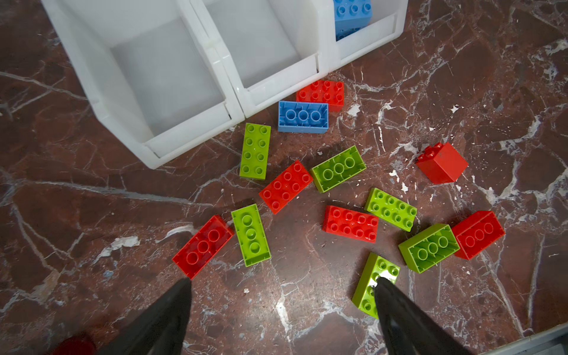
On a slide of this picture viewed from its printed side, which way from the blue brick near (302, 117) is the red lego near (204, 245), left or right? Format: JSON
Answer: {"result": "left"}
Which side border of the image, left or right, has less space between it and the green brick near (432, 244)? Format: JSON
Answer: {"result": "right"}
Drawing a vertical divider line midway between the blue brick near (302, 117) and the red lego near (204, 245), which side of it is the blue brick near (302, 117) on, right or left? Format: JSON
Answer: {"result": "right"}
